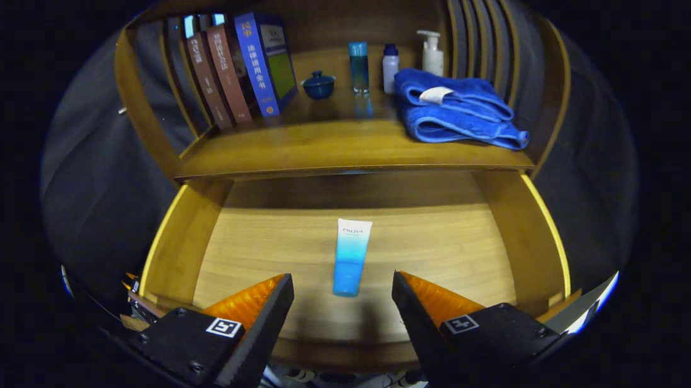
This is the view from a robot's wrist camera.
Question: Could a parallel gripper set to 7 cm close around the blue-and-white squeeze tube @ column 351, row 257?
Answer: Yep.

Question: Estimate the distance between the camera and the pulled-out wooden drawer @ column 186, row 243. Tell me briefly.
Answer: It's roughly 24.1 cm from the lens.

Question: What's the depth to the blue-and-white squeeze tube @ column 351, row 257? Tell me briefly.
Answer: It's 25.3 cm away.

